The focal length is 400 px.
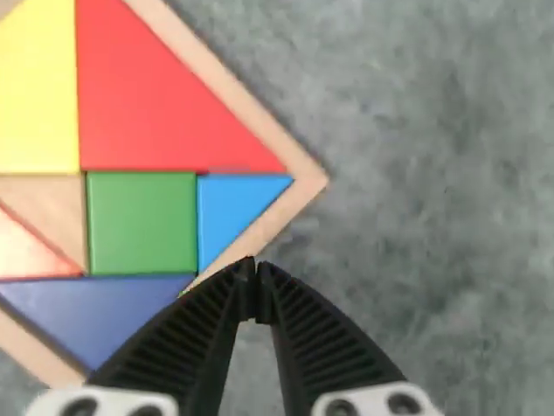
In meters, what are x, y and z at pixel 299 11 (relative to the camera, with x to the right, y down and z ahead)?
(0.008, -0.073, 0.148)

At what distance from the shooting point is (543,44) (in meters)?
0.161

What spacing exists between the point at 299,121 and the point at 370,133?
29mm

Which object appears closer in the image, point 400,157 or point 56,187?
point 56,187

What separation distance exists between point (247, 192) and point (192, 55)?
5.1 cm

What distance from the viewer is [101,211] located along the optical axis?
0.133 m

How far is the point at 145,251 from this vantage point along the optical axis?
0.136 m

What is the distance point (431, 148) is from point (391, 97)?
2.6cm

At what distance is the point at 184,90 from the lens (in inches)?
5.42

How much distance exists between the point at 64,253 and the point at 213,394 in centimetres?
7.5

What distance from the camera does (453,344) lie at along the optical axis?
16.7 cm

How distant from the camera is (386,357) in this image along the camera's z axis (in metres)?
0.087

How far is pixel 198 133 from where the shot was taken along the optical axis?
13.9 centimetres

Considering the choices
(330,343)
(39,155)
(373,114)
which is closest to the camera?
(330,343)

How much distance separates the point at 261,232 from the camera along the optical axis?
0.473 feet

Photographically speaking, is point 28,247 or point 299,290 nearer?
point 299,290

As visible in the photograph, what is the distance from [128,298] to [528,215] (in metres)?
0.161

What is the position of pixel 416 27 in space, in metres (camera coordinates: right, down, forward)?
(0.054, -0.070, 0.154)

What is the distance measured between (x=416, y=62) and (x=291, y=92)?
0.051m

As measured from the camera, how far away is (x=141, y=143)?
13.5 cm

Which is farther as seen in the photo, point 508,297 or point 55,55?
point 508,297

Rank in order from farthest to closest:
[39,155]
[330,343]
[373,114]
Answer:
[373,114], [39,155], [330,343]

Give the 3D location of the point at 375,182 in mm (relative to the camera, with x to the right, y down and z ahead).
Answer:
(39, -10, 157)
